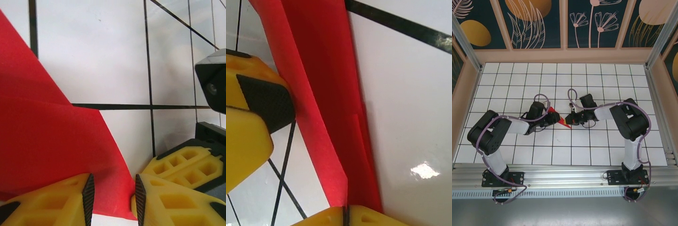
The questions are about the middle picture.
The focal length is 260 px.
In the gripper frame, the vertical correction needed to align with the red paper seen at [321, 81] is 1.8 in up.
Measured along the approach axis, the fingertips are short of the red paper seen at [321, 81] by 0.8 in.
